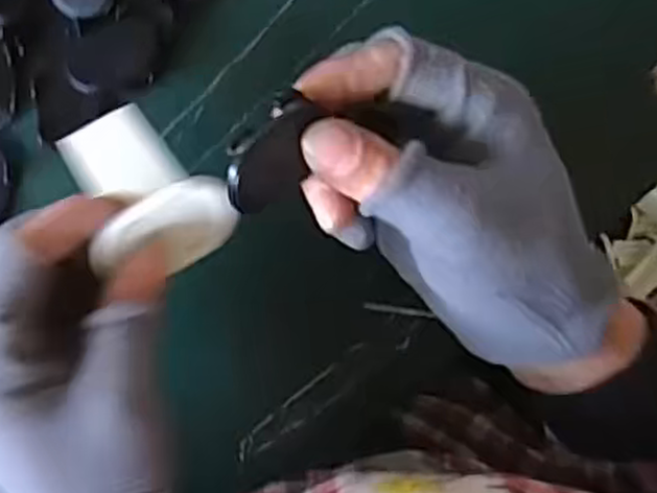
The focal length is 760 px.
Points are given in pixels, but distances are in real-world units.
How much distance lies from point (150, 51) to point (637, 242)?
0.692m

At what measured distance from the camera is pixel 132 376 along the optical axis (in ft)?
0.786

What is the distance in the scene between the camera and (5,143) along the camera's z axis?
0.328m

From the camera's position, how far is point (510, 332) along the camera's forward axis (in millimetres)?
279

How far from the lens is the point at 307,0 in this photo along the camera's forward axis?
1.145 feet

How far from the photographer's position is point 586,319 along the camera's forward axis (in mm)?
277

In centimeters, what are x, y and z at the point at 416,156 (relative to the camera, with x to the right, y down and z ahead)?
(2.6, -2.9, 25.1)

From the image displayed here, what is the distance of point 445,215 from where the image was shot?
252 mm

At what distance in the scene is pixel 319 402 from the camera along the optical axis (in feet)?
1.142

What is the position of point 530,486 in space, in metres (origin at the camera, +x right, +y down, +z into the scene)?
(0.057, 0.071, 0.250)

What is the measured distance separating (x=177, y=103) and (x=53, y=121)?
0.057 metres

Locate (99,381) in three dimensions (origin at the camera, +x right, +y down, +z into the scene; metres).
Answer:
(-0.071, 0.042, 0.232)

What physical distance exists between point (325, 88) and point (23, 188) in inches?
6.27

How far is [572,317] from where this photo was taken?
0.274 m

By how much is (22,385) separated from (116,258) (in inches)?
2.06

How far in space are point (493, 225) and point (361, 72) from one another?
0.208 feet

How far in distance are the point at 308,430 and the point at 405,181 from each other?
145mm

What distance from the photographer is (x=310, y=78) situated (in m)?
0.251
